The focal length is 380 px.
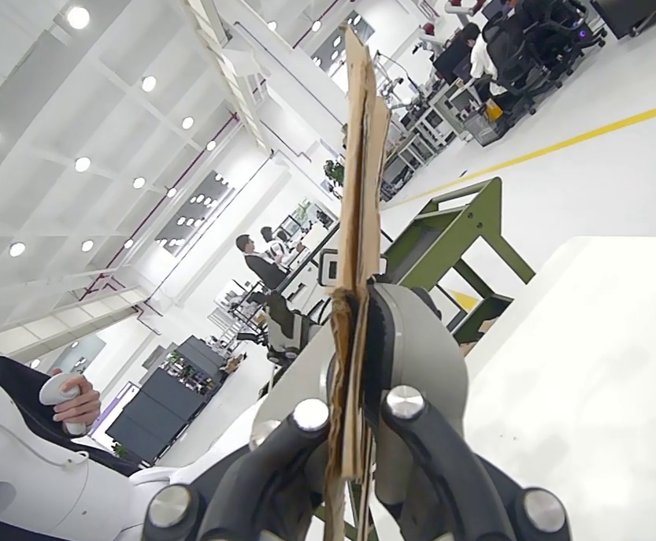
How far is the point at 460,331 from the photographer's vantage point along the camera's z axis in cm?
102.8

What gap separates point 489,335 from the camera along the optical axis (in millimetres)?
670

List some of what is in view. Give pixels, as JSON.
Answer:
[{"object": "cardboard", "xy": [359, 170]}]

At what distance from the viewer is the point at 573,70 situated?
4.03 m

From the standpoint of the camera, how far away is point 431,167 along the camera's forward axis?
5.93 metres

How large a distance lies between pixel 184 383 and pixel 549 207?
4.45 meters

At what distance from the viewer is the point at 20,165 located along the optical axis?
403.3 centimetres

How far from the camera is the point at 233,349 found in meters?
5.71

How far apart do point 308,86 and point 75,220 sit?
11.870 feet

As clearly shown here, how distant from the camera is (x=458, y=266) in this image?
3.378 feet

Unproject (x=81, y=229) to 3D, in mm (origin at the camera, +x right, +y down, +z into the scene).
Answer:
(-3446, -544, 5585)

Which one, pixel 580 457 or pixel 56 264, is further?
pixel 56 264

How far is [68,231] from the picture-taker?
537.8 centimetres

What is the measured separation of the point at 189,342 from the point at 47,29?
3449 millimetres

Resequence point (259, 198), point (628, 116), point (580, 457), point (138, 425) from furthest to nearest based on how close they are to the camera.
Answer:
point (259, 198) → point (138, 425) → point (628, 116) → point (580, 457)

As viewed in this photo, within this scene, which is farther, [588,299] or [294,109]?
[294,109]

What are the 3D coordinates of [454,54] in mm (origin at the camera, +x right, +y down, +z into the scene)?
(1340, -2356, 4201)

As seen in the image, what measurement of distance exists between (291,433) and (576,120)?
371.9cm
